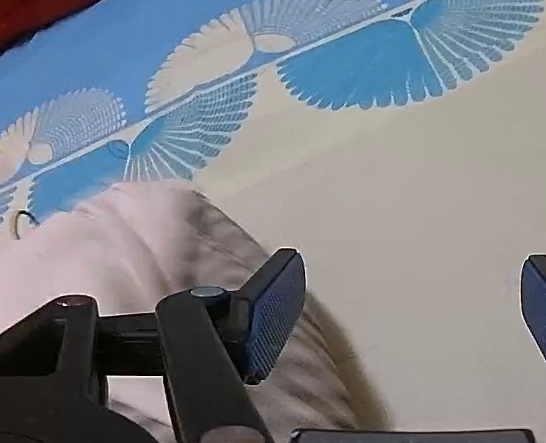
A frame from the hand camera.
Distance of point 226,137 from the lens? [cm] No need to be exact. Around 54 centimeters.
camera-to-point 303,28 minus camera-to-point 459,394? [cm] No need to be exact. Around 32 centimeters.
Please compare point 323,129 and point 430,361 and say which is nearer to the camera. Point 430,361.
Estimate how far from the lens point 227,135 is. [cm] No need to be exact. Around 54 centimeters.
